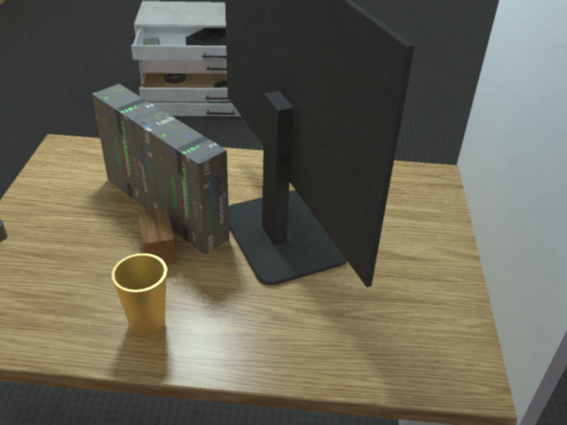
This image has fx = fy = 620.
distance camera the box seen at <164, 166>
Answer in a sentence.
By my estimate, the box seen at <164, 166> is 102.9 cm from the camera.

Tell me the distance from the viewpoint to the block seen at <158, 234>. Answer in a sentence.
The block seen at <158, 234> appears at a camera distance of 102.1 cm.

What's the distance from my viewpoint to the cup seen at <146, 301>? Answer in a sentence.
In camera coordinates, the cup seen at <146, 301> has a depth of 86.8 cm.

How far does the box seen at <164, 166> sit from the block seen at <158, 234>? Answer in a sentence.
The Euclidean distance from the block seen at <158, 234> to the box seen at <164, 166> measures 11.5 cm.

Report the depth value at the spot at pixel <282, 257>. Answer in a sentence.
The spot at pixel <282, 257> lies at roughly 105.6 cm from the camera.

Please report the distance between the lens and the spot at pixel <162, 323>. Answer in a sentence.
By my estimate, the spot at pixel <162, 323> is 93.1 cm from the camera.

